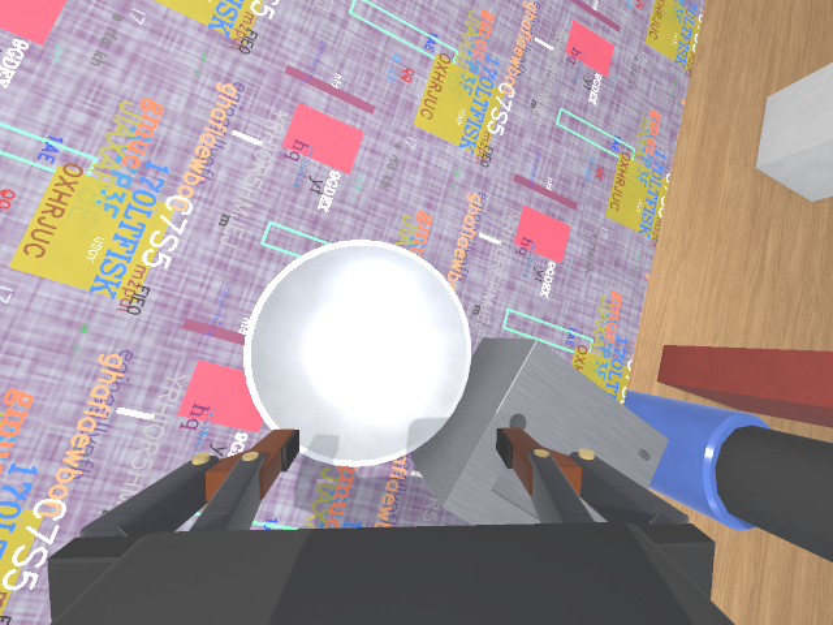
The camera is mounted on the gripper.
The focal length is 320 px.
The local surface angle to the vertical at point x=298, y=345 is 60°.
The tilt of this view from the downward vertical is 15°.
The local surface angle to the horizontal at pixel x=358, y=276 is 41°.
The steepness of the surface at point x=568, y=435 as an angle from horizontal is 0°.
